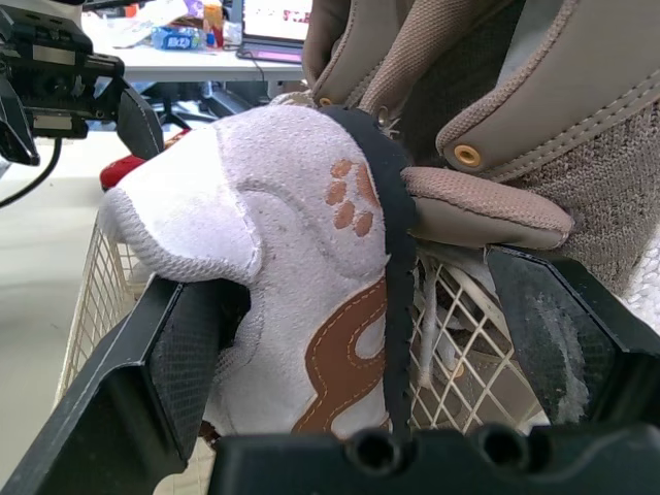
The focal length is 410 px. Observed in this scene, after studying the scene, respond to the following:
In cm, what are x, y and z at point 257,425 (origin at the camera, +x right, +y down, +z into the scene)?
(-1.6, 4.0, 9.1)

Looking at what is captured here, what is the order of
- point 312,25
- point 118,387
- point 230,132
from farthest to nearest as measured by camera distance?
point 312,25, point 230,132, point 118,387

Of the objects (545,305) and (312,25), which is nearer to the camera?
(545,305)

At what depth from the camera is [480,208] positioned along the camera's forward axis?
0.090m

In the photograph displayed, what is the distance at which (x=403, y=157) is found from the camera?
0.095 meters

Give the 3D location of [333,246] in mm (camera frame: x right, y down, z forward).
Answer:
(1, 0, 84)

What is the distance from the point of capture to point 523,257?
8.5 cm

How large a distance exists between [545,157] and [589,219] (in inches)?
0.79

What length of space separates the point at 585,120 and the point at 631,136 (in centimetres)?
1.0

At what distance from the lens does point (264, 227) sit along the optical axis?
0.077 metres

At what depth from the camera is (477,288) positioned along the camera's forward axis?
12.2cm

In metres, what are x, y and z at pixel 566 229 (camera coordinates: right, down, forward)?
(0.053, -0.004, 0.088)

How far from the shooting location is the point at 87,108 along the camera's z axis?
230 mm

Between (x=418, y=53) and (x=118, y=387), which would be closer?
(x=118, y=387)

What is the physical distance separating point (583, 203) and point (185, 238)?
0.087 m

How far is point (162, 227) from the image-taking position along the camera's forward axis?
0.071m

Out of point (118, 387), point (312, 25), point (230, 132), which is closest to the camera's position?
point (118, 387)

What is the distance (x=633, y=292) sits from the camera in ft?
0.351

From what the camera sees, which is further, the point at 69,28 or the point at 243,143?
the point at 69,28

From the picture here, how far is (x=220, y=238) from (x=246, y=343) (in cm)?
2.2

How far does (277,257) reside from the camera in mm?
78

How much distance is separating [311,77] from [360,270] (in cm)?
14.1
